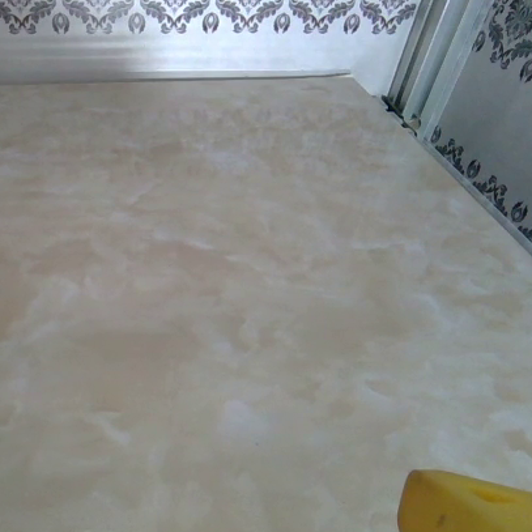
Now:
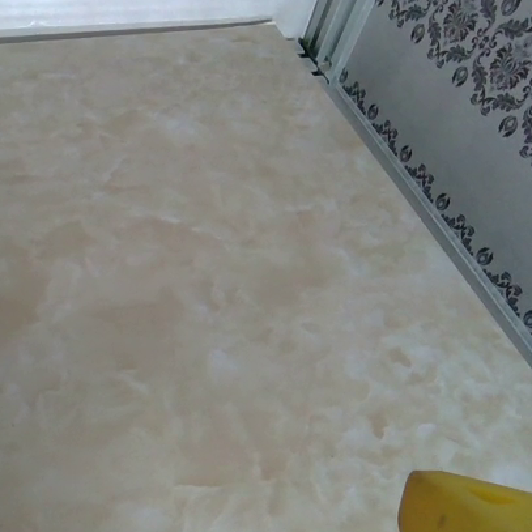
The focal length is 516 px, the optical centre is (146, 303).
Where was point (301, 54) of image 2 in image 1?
[384, 109]
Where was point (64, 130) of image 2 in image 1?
[97, 154]
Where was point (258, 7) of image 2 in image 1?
[333, 59]
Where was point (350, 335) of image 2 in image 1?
[441, 404]
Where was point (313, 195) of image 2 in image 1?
[390, 233]
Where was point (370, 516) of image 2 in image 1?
out of view
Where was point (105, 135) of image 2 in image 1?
[141, 161]
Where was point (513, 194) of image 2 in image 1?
out of view
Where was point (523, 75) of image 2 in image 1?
out of view
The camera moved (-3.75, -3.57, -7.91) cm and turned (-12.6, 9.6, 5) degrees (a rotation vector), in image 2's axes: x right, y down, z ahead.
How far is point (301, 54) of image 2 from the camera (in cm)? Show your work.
Same point in image 1: (384, 109)
Lens distortion: small
Without the rotation = (384, 109) rotated by (12.6, -9.6, -5) degrees = (283, -36)
Shift in y = -36 − 54 = -90 px
Pixels from centre = -36 − 303 = -339 px
Depth = (focal length × move down − pixels from centre × move ahead) / shift = (516 × (-3.57) − (-339) × (-7.91)) / (-90) = (-1842.12 − 2681.49) / (-90) = -4523.61 / (-90) = 50.3 cm
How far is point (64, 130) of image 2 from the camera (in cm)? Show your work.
Same point in image 1: (97, 154)
Lens distortion: small
Without the rotation = (97, 154) rotated by (12.6, -9.6, -5) degrees = (-22, 22)
Shift in y = 22 − 130 = -108 px
Pixels from centre = 22 − 303 = -281 px
Depth = (focal length × move down − pixels from centre × move ahead) / shift = (516 × (-3.57) − (-281) × (-7.91)) / (-108) = (-1842.12 − 2222.71) / (-108) = -4064.83 / (-108) = 37.6 cm
